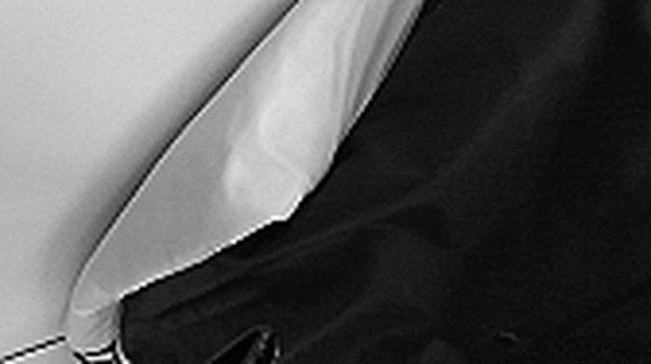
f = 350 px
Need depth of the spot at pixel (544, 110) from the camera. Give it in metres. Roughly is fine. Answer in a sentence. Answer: From the lens, the spot at pixel (544, 110) is about 0.17 m away.
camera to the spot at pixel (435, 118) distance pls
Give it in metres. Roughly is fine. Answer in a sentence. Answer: The camera sees the spot at pixel (435, 118) at a depth of 0.18 m.
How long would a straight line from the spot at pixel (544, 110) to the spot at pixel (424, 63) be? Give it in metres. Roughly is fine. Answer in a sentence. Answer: Taking depth into account, the spot at pixel (544, 110) and the spot at pixel (424, 63) are 0.06 m apart.
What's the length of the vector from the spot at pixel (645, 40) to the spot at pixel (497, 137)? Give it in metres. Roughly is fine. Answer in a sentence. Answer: Taking depth into account, the spot at pixel (645, 40) and the spot at pixel (497, 137) are 0.06 m apart.
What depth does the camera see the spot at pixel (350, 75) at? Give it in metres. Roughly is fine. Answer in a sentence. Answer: The distance between the lens and the spot at pixel (350, 75) is 0.20 m.
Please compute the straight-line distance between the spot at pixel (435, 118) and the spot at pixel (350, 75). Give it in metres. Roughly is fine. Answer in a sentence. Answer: As the crow flies, the spot at pixel (435, 118) to the spot at pixel (350, 75) is 0.06 m.
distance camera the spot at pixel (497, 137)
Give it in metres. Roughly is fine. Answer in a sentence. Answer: Seen from the camera, the spot at pixel (497, 137) lies at a depth of 0.17 m.
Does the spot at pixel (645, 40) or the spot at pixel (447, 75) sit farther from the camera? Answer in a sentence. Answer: Comparing the spot at pixel (447, 75) and the spot at pixel (645, 40), the more distant object is the spot at pixel (447, 75).
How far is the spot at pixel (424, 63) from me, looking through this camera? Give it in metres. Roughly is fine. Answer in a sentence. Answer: The distance from the camera to the spot at pixel (424, 63) is 0.19 m.
